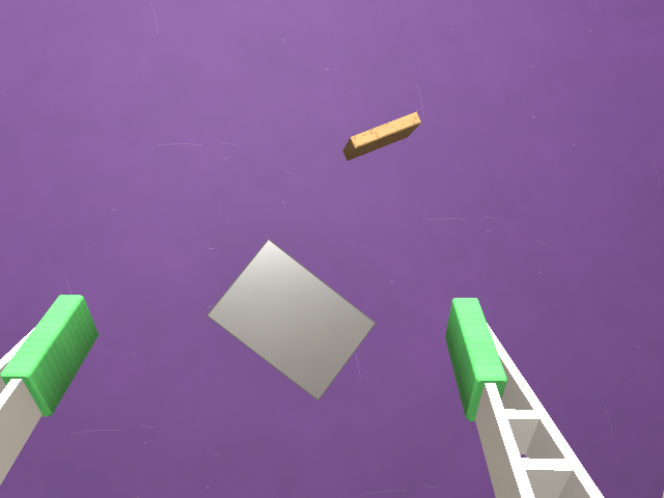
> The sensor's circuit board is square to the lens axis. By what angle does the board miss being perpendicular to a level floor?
82°
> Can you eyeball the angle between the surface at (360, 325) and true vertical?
90°
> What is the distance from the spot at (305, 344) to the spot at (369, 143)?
5.8 in
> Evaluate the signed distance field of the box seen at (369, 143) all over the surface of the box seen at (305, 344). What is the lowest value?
3.4 in
